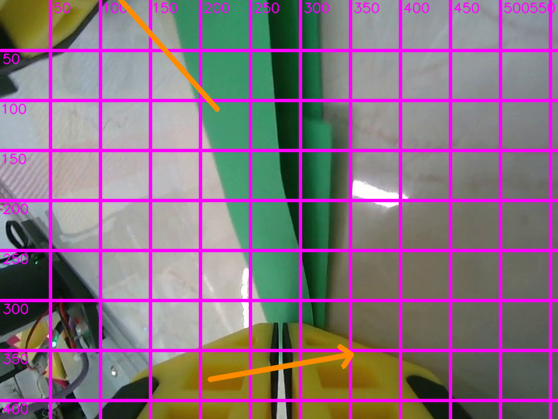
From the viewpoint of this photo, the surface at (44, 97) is 8.1 in away.
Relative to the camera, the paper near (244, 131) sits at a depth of 3.2 in.
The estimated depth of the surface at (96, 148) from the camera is 6.7 in.
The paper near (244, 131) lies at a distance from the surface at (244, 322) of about 2.8 in.
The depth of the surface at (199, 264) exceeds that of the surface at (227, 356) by 2.4 in.
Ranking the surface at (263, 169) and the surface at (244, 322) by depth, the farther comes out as the surface at (244, 322).
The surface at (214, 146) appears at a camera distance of 3.6 in.
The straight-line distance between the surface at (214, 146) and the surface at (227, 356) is 2.1 in.
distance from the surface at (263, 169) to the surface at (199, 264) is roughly 2.6 in
